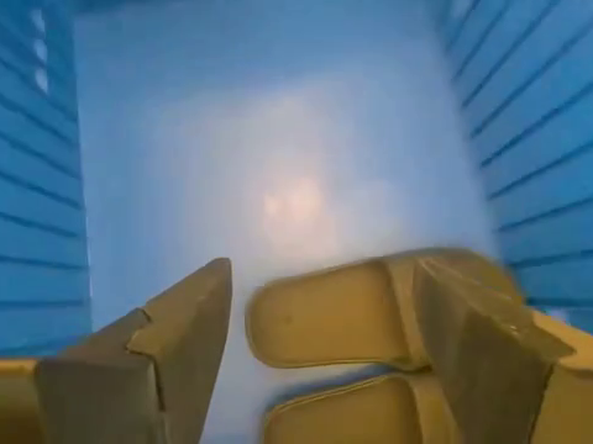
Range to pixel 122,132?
Approximately 41.7 centimeters

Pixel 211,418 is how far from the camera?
Approximately 35.0 centimeters

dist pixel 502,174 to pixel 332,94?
Approximately 18.1 centimeters

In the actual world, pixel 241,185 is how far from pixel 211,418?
Approximately 21.8 centimeters

